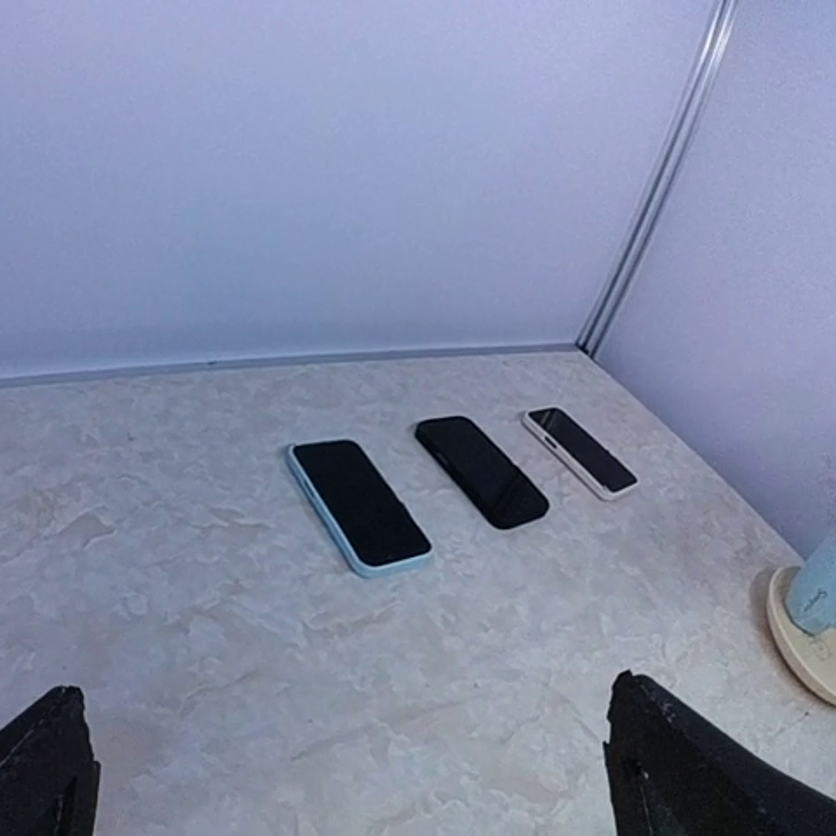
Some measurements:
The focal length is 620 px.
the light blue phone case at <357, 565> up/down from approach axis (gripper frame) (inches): 8.6 down
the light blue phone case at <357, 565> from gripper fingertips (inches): 14.8
